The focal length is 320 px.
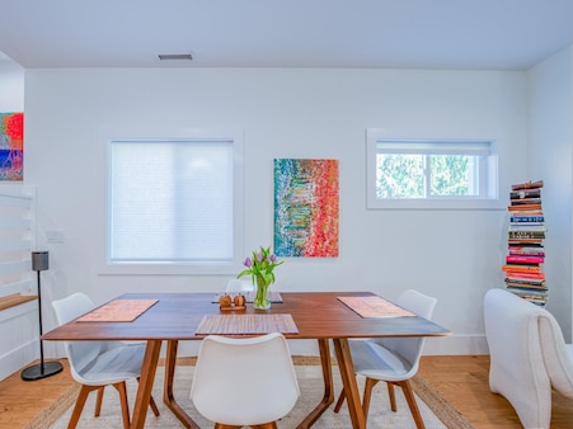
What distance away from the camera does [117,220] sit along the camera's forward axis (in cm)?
302

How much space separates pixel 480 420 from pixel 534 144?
265 cm

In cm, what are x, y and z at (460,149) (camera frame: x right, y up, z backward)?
(172, 64, -350)

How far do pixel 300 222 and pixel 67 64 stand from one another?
2.68 m

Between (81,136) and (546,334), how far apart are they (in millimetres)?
3848

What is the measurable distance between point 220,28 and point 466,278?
3.20 m

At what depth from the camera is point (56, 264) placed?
2853 millimetres

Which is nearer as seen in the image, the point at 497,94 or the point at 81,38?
the point at 81,38

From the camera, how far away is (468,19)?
2641 millimetres

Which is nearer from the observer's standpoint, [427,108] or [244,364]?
[244,364]

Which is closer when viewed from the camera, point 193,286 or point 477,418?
point 477,418

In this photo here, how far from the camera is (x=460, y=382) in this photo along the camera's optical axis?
2.66m

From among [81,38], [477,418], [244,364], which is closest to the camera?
[244,364]

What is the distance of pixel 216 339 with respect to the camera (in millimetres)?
1161

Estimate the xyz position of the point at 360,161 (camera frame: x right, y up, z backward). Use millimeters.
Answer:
(691, 502, -3281)

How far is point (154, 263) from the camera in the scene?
9.80 feet

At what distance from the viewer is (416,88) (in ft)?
11.2

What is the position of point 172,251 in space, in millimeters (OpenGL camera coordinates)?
(-1161, -381, -3076)

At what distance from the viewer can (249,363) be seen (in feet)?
3.89

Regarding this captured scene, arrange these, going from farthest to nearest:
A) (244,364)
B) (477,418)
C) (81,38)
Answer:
(81,38) > (477,418) > (244,364)

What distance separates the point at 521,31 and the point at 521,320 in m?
2.29

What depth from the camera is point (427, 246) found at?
3.32m

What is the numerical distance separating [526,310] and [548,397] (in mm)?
500
